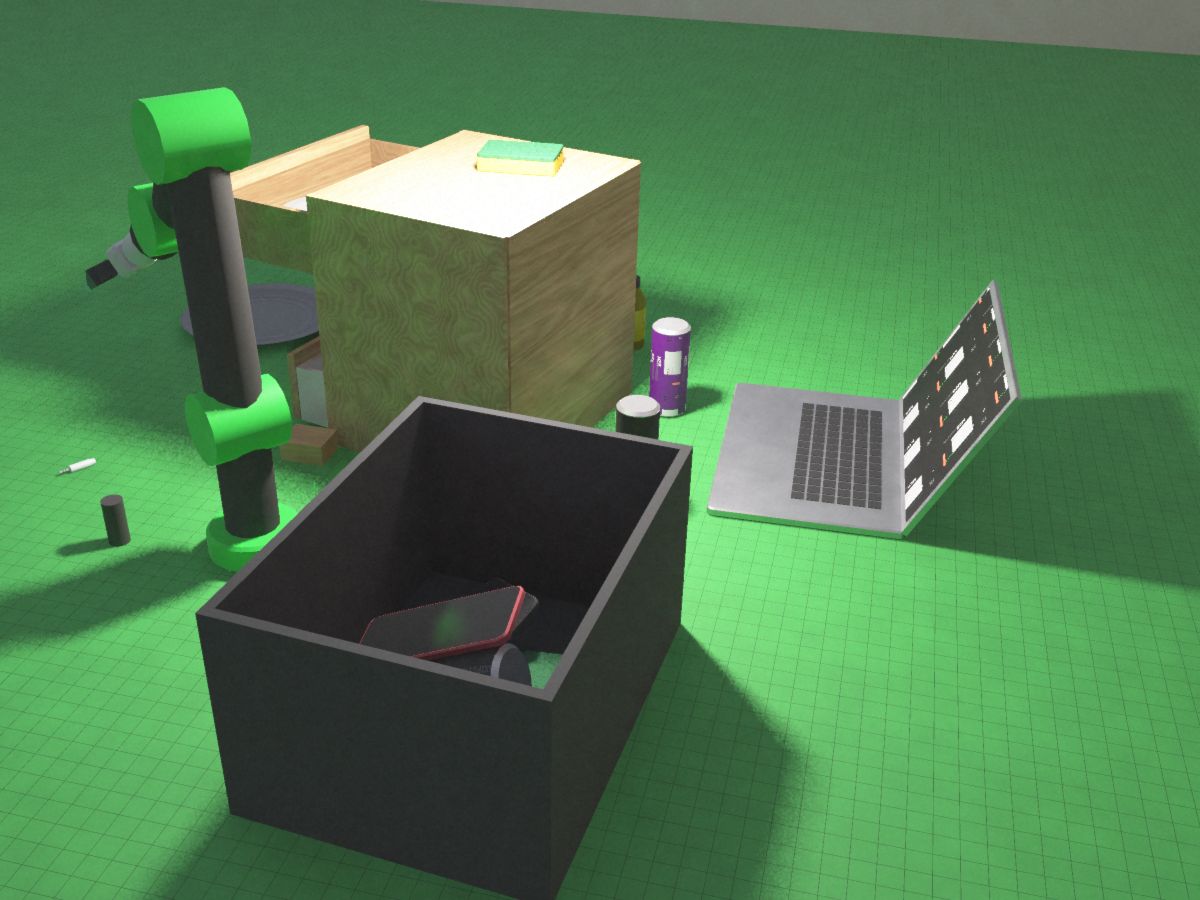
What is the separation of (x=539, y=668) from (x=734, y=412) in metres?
0.640

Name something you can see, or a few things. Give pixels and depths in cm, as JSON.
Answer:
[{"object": "block", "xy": [310, 445], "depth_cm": 158.7}, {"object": "sponge", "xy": [520, 158], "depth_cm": 156.0}]

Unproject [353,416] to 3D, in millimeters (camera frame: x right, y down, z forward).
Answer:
(-322, -44, 1606)

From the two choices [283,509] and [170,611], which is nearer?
[170,611]

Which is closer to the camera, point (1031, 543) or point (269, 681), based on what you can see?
point (269, 681)

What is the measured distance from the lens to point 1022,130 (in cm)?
311.6

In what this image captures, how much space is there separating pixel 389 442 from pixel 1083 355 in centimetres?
122.3

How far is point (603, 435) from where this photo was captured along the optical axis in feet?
4.053

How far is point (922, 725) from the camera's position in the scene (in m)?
1.198

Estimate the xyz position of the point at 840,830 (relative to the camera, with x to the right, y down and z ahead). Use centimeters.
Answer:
(21.1, 33.4, 107.9)

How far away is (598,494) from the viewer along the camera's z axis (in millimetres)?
1271

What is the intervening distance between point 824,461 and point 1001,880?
0.677 m

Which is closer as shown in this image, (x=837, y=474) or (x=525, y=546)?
(x=525, y=546)

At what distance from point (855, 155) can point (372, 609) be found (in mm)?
2019

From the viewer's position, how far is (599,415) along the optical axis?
5.633 feet

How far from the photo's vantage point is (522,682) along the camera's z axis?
1034 mm

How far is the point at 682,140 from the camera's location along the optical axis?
9.723 feet

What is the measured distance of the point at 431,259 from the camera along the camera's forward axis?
1431 mm
